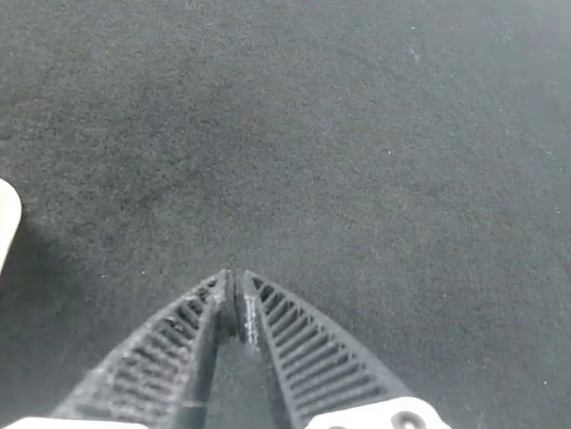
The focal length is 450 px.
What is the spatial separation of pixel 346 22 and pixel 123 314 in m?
0.202

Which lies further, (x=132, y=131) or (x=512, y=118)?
(x=512, y=118)

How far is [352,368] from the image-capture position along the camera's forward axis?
9.7 centimetres

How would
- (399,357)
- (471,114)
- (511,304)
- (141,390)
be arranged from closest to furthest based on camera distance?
(141,390), (399,357), (511,304), (471,114)

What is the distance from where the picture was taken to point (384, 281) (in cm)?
19.4

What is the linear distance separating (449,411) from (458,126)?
14.5 cm

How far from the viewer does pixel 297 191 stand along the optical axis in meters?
0.203

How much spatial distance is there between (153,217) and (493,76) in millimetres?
216

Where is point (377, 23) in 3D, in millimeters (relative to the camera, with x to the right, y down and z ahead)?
(54, -113, 270)

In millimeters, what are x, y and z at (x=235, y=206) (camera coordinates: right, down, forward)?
(-21, -4, 191)

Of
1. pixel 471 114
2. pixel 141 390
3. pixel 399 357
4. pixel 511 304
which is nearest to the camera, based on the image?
pixel 141 390

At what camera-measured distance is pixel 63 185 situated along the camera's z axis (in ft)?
0.578

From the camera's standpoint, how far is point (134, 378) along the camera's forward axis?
0.300ft

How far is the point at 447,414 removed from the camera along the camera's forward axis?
0.175 meters

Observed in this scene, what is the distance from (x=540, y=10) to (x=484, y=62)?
0.088 metres

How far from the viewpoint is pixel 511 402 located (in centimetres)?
18.4

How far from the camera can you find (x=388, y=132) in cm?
23.3

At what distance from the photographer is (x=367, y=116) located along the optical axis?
0.234 metres

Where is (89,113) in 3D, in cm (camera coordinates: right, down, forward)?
(-8.5, -4.4, 19.3)

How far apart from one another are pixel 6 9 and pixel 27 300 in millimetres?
142

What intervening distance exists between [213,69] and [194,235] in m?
0.091

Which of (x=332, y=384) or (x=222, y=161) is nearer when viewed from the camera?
(x=332, y=384)
